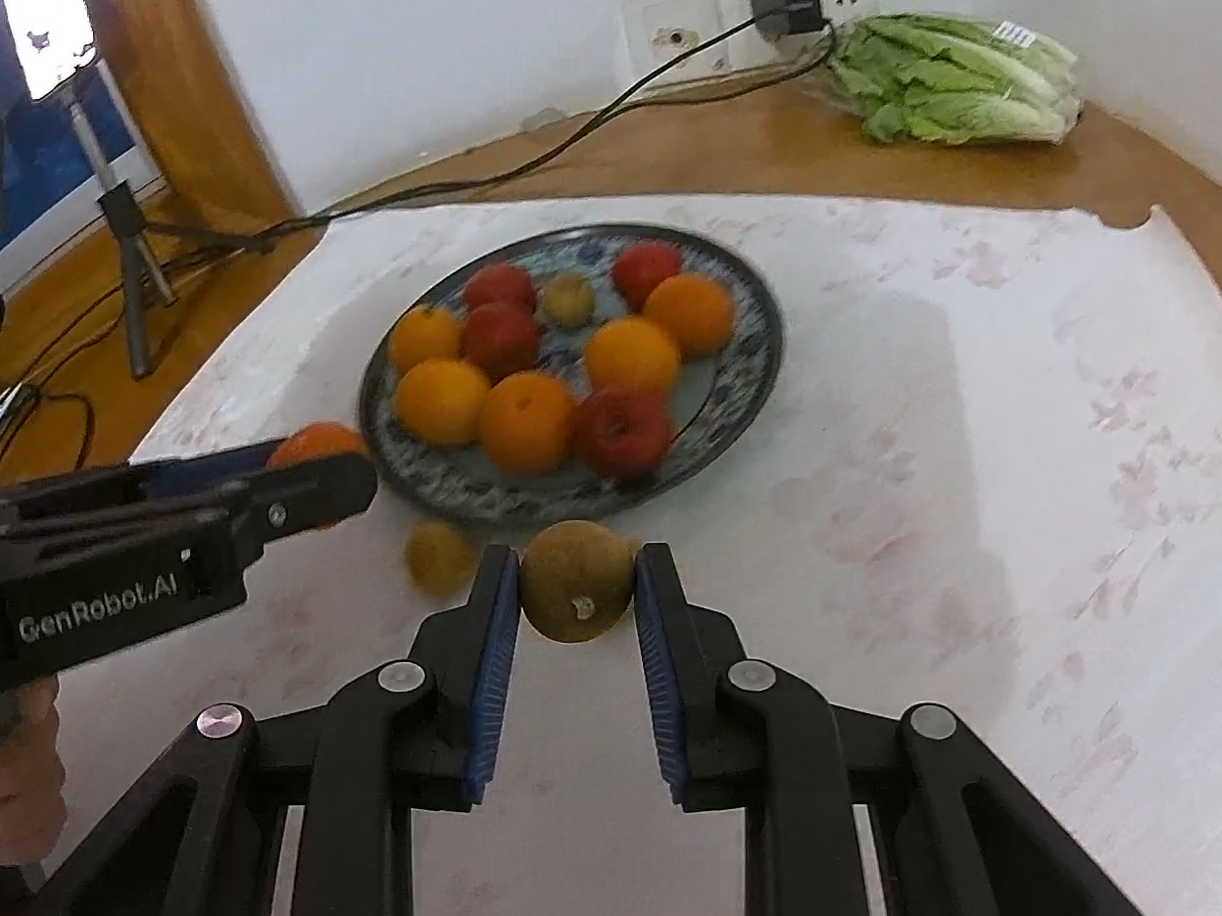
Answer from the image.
In terms of depth, which comes first from the camera: the plate or the bagged lettuce?
a. the bagged lettuce b. the plate
b
Tell me how wide the red fruit at (619, 427) is.
a. 1.2 inches b. 1.8 inches c. 2.6 inches
a
Out of the brown fruit at (576, 569) and the red fruit at (619, 427), which one is the farther away?
a. the red fruit b. the brown fruit
a
